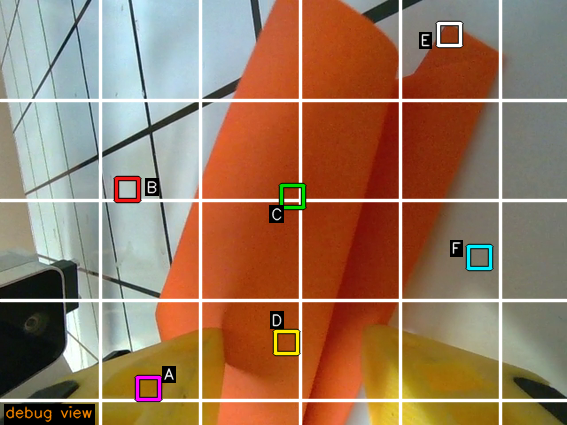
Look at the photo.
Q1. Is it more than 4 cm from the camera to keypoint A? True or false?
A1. true

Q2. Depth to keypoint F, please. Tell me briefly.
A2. Close to 8.1 cm.

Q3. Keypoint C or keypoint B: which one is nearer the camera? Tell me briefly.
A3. The nearer one is keypoint C.

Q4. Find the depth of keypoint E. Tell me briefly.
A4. Looks like 7.8 cm.

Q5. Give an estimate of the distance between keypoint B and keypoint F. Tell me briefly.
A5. It comes to 21.6 cm.

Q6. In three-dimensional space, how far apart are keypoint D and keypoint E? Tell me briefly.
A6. Straight line: 8.1 cm.

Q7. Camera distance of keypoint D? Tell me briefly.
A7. Roughly 8.6 cm.

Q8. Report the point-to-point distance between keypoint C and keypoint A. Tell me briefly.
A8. Looks like 5.1 cm.

